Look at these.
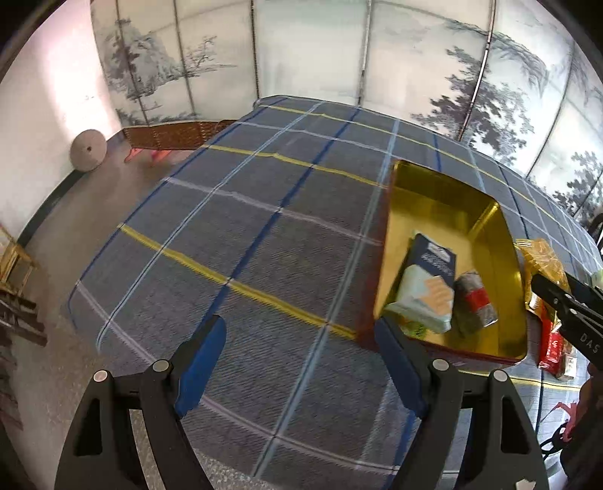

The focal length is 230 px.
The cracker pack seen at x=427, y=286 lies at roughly 7.0 inches from the camera.
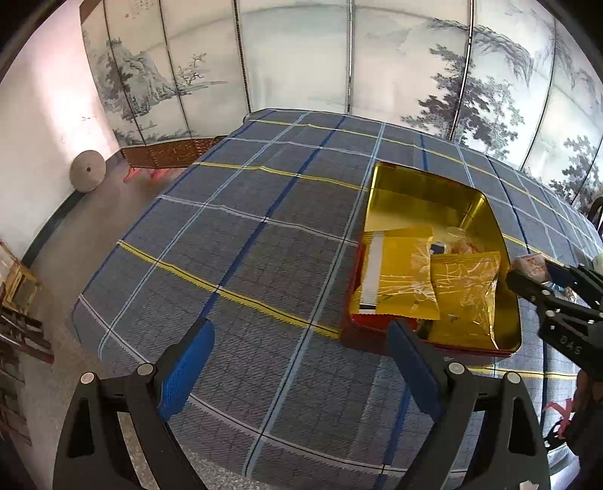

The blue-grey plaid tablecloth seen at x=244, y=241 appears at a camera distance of 10.4 inches.
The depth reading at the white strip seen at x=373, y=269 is 7.0 inches.
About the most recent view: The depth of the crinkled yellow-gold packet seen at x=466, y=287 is 6.1 inches.
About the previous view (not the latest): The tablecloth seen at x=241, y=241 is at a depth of 9.7 inches.
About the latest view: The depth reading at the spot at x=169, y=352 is 2.9 inches.
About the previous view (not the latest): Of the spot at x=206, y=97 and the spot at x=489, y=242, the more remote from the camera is the spot at x=206, y=97.
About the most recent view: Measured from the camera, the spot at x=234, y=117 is 41.1 inches away.
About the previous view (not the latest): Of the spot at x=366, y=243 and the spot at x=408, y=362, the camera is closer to the spot at x=408, y=362.
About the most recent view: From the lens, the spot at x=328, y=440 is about 5.5 inches away.
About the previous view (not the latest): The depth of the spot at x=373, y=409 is 6.0 inches.
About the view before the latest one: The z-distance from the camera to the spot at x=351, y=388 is 6.4 inches.
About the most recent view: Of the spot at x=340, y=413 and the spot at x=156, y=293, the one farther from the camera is the spot at x=156, y=293.
